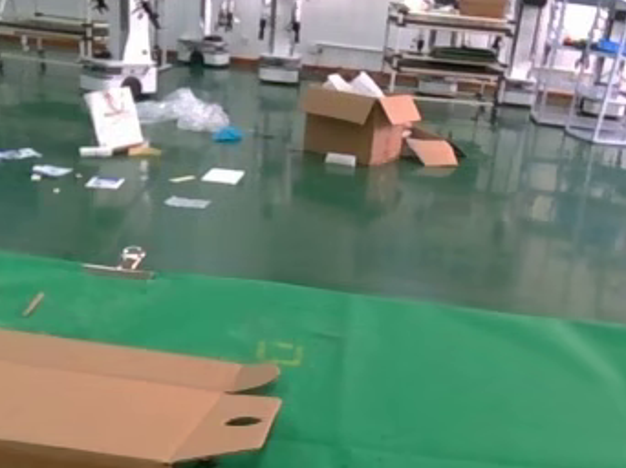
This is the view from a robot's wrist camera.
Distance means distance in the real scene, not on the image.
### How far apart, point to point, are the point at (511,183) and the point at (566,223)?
0.56 m

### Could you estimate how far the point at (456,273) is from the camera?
2.95 m

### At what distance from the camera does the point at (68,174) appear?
3.58 m

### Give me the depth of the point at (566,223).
3.66 m

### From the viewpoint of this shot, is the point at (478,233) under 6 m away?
Yep

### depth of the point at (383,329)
0.68 m

